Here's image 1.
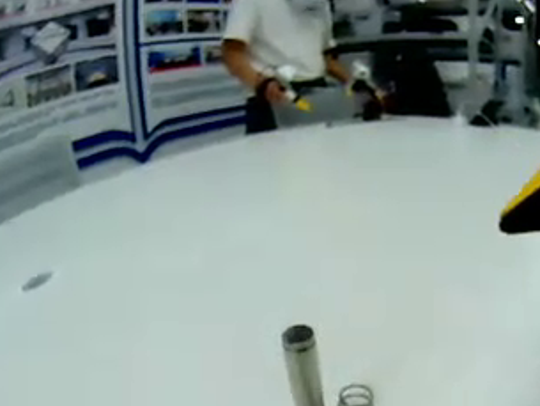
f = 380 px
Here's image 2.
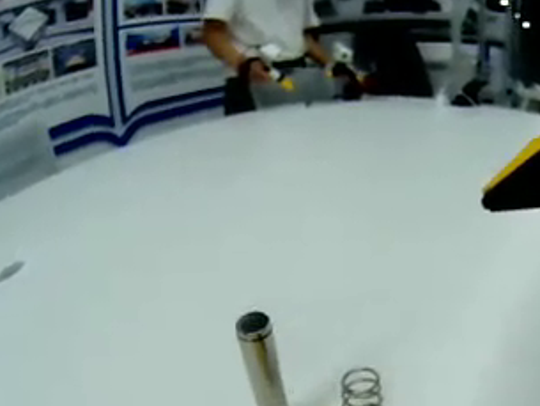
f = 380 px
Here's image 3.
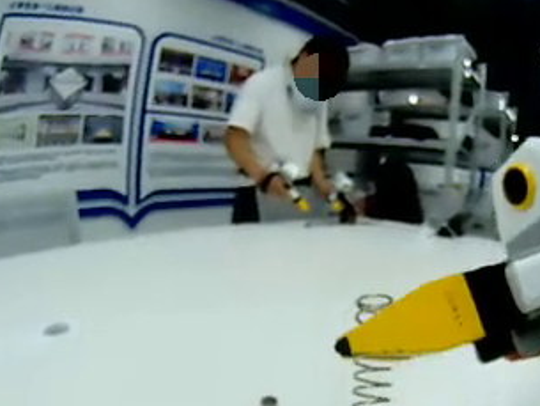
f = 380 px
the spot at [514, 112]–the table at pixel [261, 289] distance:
3.88 metres
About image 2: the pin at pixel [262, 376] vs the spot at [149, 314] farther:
The spot at [149, 314]
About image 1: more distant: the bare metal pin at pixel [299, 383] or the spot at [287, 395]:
The spot at [287, 395]
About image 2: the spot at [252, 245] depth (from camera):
0.30 metres
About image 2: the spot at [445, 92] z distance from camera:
1.34 metres
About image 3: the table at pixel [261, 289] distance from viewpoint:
0.63 metres
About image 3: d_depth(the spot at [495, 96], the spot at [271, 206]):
1.55 metres
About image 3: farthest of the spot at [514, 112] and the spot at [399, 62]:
The spot at [514, 112]
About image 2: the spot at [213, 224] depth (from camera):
0.35 metres
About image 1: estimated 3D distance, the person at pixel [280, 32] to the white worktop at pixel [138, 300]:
1.31 metres
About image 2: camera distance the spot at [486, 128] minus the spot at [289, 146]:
0.13 metres
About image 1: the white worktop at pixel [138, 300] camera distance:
0.28 metres
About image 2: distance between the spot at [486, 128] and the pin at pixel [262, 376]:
0.88 metres
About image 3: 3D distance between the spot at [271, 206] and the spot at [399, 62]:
1.61 metres
